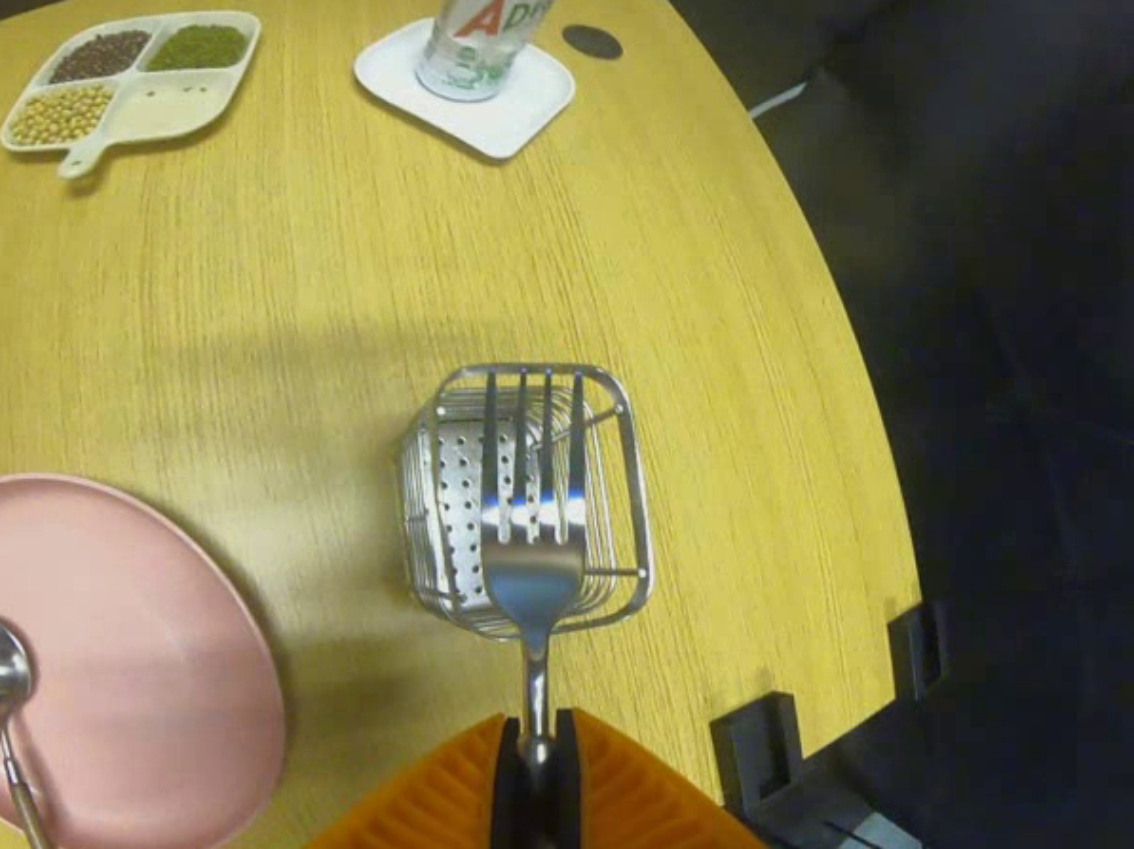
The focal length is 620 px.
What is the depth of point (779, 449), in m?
0.392
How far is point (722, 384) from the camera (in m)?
0.384
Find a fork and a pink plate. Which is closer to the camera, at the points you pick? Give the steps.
Fork: pixel (534, 589), depth ≈ 13.6 cm
Pink plate: pixel (154, 713), depth ≈ 22.2 cm
Depths: 13.6 < 22.2
Answer: fork
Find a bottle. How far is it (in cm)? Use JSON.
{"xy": [475, 38], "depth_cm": 28.9}
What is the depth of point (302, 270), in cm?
29.8
